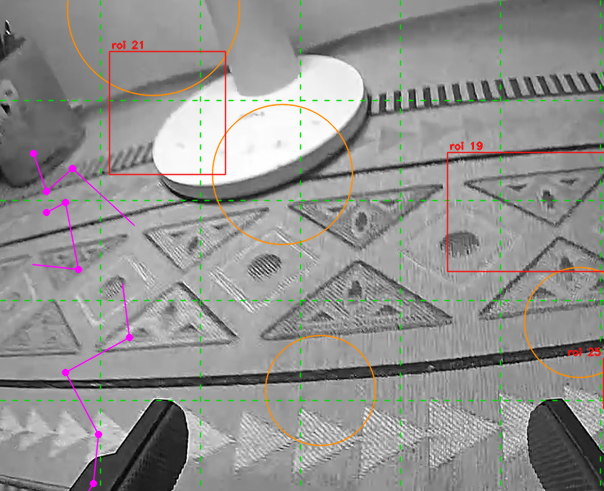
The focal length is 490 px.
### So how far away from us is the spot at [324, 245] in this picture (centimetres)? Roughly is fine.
25

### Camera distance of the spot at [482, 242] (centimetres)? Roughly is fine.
22

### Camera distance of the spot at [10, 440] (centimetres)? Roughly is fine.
22

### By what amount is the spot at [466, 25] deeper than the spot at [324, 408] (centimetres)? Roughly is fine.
17

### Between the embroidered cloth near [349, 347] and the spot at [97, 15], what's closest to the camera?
embroidered cloth near [349, 347]

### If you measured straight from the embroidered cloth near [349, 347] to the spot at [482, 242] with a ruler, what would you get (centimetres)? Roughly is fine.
8

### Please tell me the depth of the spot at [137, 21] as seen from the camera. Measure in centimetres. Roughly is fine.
39

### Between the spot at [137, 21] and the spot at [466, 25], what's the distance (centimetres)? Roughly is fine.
29

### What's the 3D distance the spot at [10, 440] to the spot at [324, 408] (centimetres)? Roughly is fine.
18

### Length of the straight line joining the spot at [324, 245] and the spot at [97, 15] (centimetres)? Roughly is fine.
32

